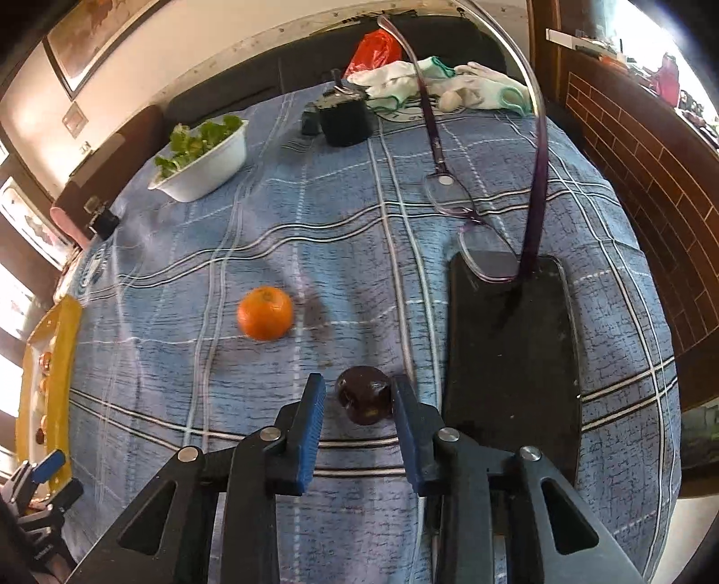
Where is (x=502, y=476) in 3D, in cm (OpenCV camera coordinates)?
(4.2, 4.8, 6.0)

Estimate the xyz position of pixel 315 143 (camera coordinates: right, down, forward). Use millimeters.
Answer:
(-48, -200, 287)

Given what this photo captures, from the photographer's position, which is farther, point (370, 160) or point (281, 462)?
point (370, 160)

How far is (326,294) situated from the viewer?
0.578 ft

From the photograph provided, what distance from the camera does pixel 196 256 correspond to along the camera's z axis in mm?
234

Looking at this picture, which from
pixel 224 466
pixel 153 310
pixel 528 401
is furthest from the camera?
pixel 153 310

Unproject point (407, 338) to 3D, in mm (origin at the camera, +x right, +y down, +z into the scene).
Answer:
(27, 15, 144)

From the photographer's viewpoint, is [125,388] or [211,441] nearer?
[211,441]

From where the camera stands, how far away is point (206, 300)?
0.203 meters

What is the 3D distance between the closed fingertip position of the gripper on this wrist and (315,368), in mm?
36

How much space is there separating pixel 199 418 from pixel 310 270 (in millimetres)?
130

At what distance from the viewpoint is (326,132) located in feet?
0.861

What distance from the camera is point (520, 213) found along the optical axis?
0.167 m

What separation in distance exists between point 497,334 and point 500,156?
174 millimetres

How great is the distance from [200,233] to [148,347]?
12.9 centimetres

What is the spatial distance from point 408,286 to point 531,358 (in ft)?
0.266

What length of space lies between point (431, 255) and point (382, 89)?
29.0cm

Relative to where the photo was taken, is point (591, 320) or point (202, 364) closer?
point (591, 320)

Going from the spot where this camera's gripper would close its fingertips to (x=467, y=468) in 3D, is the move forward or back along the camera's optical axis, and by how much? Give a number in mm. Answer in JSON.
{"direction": "back", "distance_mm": 69}

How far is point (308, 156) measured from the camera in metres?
0.271

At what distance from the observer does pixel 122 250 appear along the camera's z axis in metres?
0.297

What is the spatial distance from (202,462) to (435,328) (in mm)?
123

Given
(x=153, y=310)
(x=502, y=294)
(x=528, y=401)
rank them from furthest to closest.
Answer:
(x=153, y=310) > (x=502, y=294) > (x=528, y=401)

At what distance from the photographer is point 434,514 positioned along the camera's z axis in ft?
0.322

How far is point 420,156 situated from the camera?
224 mm

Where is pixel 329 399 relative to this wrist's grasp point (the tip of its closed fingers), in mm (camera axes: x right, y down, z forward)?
(-15, 12, 15)

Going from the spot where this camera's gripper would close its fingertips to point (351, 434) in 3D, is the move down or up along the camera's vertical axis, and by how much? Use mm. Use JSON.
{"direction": "down", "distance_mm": 28}
